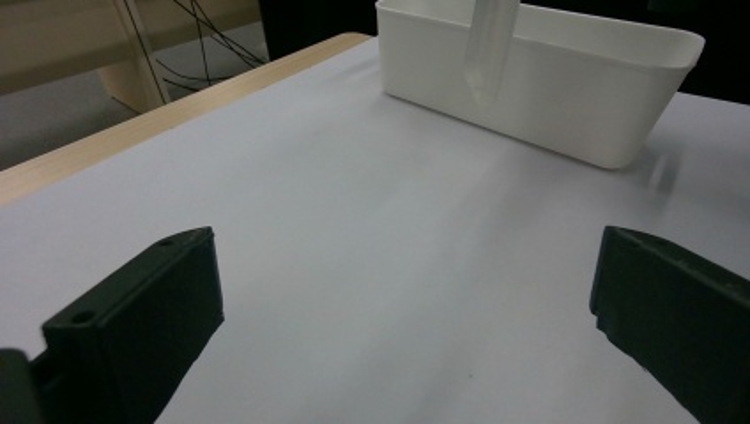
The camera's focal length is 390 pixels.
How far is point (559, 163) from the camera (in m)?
0.350
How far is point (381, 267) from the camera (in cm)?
25.8
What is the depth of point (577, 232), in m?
0.285
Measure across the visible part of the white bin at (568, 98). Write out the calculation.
Actual size ≈ 26.0 cm
Edge pixels: (379, 52), (667, 103)
Size in pixels = √((667 - 379)² + (103 - 52)²) = 292 px
